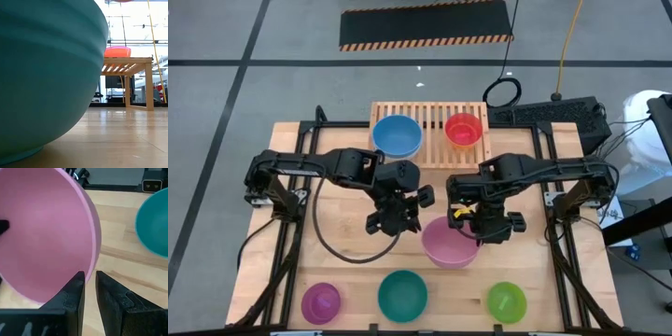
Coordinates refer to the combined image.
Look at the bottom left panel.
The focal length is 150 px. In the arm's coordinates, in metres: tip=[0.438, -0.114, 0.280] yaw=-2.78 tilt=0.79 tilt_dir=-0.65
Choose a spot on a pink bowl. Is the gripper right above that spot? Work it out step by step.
Pink bowl: at (40, 233)
Going straight down, the gripper lands at: (140, 293)
Gap right in the image: about -0.090 m
Gap up in the image: about 0.070 m
Image right, in the arm's axes = (cos(yaw), sin(yaw)) = (cos(-2.78), sin(-2.78)) = (-0.935, -0.354)
Image up, in the arm's axes = (-sin(yaw), cos(yaw)) = (0.354, -0.935)
Move = gap right * image right + gap up * image up = -0.090 * (-0.935, -0.354) + 0.070 * (0.354, -0.935) = (0.109, -0.034) m
Target = tip + move = (0.438, -0.114) + (0.109, -0.034) = (0.547, -0.148) m
Length of the move = sqrt(0.109^2 + (-0.034)^2) = 0.114 m
Lined up (within 0.02 m)? 0.114 >= 0.02, so no
